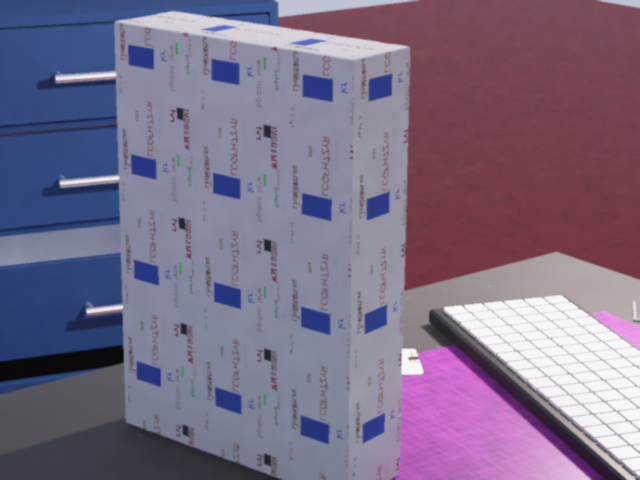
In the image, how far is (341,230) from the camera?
1.034 metres

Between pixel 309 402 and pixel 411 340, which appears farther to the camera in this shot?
pixel 411 340

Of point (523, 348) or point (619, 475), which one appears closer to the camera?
point (619, 475)

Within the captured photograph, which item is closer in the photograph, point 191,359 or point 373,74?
point 373,74

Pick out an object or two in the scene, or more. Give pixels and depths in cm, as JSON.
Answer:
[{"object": "box", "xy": [264, 242], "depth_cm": 107.8}]

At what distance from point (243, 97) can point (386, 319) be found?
0.173 metres

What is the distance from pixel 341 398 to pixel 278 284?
0.086 m

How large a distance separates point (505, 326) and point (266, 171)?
14.83 inches

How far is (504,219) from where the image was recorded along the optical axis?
386.4 centimetres

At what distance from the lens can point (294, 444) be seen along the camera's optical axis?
1103mm

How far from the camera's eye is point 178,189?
111.8cm

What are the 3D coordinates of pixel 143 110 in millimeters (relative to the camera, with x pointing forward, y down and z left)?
(1122, -89, 121)

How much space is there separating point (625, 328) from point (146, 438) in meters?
0.454

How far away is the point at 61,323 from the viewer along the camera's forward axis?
2168 mm

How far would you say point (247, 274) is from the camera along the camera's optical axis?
1095 mm

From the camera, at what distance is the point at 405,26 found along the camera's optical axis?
6.397 m

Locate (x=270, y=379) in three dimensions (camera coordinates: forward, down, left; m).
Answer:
(1.104, 0.094, 0.033)

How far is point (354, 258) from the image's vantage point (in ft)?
3.402
